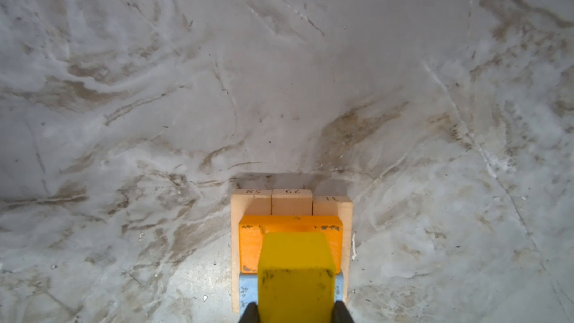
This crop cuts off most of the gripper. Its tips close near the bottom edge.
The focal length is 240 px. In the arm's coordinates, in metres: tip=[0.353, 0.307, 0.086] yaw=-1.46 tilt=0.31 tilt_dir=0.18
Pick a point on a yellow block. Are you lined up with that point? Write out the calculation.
Yellow block: pixel (294, 262)
Where the gripper would land: (292, 316)
Offset right in the picture: about 0.001 m
Offset up in the picture: about 0.023 m
Picture right, in the arm's axes = (cos(yaw), sin(yaw)) = (cos(-1.46), sin(-1.46)) = (0.111, -0.994)
Picture up, in the arm's axes = (-sin(yaw), cos(yaw)) = (0.994, 0.111)
Move = offset right * picture right + offset up * picture up = 0.001 * (0.111, -0.994) + 0.023 * (0.994, 0.111) = (0.023, 0.002) m
Goal = tip + move = (0.353, 0.307) + (0.023, 0.002) = (0.376, 0.309) m
Distance to move = sqrt(0.023^2 + 0.002^2) = 0.023 m
Lined up (within 0.02 m)? 0.023 >= 0.02, so no
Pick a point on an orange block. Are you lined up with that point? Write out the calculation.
Orange block: pixel (252, 248)
Where the gripper would land: (292, 316)
Offset right in the picture: about -0.023 m
Offset up in the picture: about 0.010 m
Picture right, in the arm's axes = (cos(yaw), sin(yaw)) = (cos(-1.46), sin(-1.46)) = (0.111, -0.994)
Picture up, in the arm's axes = (-sin(yaw), cos(yaw)) = (0.994, 0.111)
Move = offset right * picture right + offset up * picture up = -0.023 * (0.111, -0.994) + 0.010 * (0.994, 0.111) = (0.007, 0.024) m
Goal = tip + move = (0.353, 0.307) + (0.007, 0.024) = (0.360, 0.331) m
Distance to move = sqrt(0.007^2 + 0.024^2) = 0.025 m
Lined up (within 0.02 m)? 0.025 >= 0.02, so no
